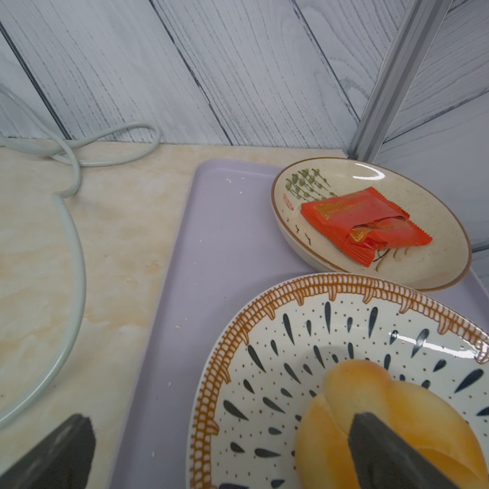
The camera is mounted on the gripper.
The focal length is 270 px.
Operator: how far should the hand go to the side and up or down to be in front of the red packet seen at <364, 222>
(in inches)
Robot: right by 4.9, up by 0.2
Operator: The bun seen at <384, 406> sits on which side of the fingers, left or right?
Robot: right
Operator: what's the forward distance to the bun seen at <384, 406> from the fingertips along the gripper's pointing direction
(in inches) Leave out the unit.
Robot: 0.9
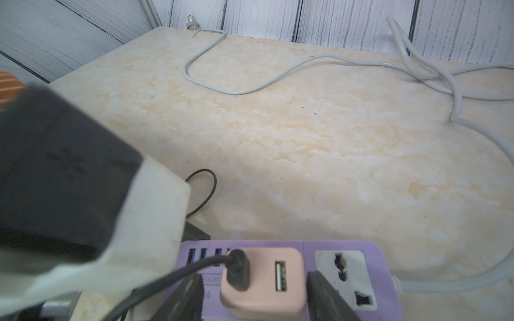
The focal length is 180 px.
Operator: how far should the hand go to the side and up or down to be in front of the free socket seen at <344, 275>
(in inches)
Robot: right by 2.1, down by 0.5
Operator: what's the forward distance to the free socket seen at <344, 275> from the fingertips along the gripper's pointing direction
(in inches) Leave out the unit.
Robot: 0.3
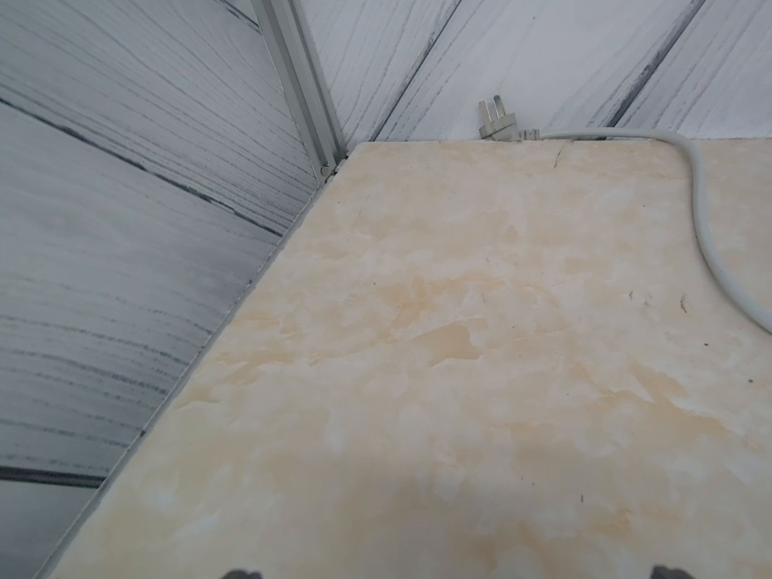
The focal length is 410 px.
Operator: how far should the hand go to the side and up or down to be in front of the loose plug seen at <495, 123>
(in inches)
Robot: right by 2.1, up by 3.2
Operator: what's the forward distance to the loose plug seen at <495, 123> from the fingertips along the gripper's pointing direction
(in inches) Leave out the unit.
Robot: 13.1
